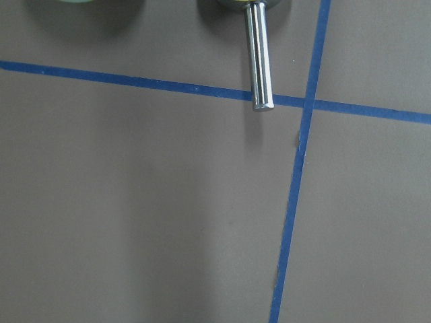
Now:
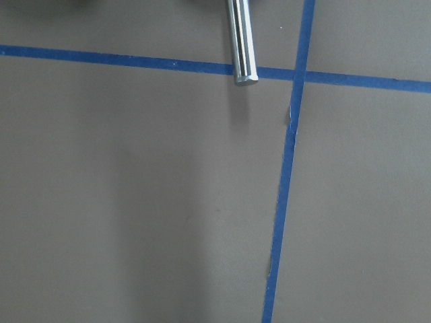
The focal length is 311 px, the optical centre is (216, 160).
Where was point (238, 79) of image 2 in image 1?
[256, 106]
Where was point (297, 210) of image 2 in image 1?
[303, 226]
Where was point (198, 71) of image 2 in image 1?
[218, 96]
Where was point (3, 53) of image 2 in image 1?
[42, 72]
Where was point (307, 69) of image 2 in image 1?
[316, 98]
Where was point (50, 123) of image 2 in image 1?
[81, 137]
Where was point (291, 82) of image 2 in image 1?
[301, 109]
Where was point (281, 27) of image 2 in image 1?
[293, 61]
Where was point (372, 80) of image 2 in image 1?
[374, 110]
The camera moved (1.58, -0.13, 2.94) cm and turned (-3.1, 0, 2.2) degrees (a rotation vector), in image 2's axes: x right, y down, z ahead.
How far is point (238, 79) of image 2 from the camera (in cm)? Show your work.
Same point in image 1: (256, 106)
Lens distortion: small
With the camera's turn undone = (256, 106) rotated by (3.1, 0, -2.2) degrees = (254, 87)
Shift in x = 254 − 238 = 16 px
Pixels from centre = 254 − 216 = 38 px
Depth = (focal length × move right − pixels from centre × move ahead) / shift = (311 × 1.58 − 38 × 2.94) / 16 = (491.38 − 111.72) / 16 = 379.66 / 16 = 23.7 cm
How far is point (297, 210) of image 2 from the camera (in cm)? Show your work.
Same point in image 1: (303, 226)
Lens distortion: small
With the camera's turn undone = (303, 226) rotated by (3.1, 0, -2.2) degrees = (304, 205)
Shift in x = 304 − 297 = 7 px, too small to triangulate
Depth ≈ 30.9 cm
